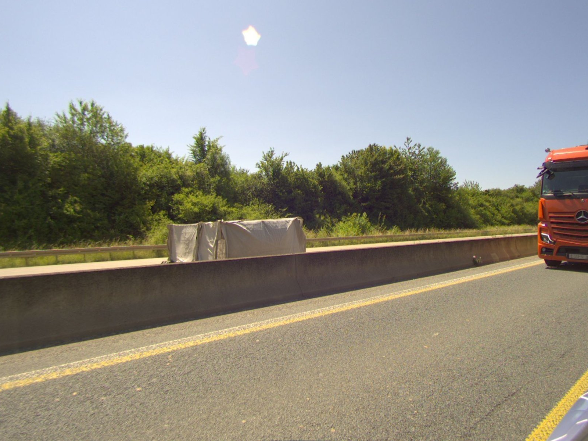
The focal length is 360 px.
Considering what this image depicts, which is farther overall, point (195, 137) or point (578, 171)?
point (195, 137)

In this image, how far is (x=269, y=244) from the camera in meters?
9.93

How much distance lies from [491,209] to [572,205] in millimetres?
64669

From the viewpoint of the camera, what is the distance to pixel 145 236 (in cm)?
2706

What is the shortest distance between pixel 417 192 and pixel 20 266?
4980cm

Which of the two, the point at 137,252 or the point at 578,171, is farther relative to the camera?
the point at 137,252

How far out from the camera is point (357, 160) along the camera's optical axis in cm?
5090

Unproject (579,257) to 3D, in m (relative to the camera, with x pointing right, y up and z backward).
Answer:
(8.41, -1.06, -10.63)

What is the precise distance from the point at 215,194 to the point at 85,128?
37.6 ft

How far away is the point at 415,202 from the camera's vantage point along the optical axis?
2129 inches

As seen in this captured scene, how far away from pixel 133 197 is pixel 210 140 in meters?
9.79

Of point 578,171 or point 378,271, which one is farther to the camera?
point 578,171

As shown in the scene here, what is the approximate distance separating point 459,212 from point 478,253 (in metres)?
49.3

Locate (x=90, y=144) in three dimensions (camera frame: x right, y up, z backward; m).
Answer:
(-17.15, 6.17, -30.96)

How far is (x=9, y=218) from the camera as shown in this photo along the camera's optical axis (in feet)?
73.2

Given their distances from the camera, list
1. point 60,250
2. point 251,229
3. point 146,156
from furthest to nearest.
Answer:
point 146,156 → point 60,250 → point 251,229

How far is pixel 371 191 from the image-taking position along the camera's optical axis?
4725 centimetres

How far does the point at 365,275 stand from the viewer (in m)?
8.46

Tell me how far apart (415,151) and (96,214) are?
49516 mm

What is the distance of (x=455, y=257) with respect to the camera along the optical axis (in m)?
11.5

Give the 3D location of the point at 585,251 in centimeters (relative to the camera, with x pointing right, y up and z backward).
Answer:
(850, -88, -1050)

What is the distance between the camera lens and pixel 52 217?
79.6 feet

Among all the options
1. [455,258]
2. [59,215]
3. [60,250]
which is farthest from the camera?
[59,215]
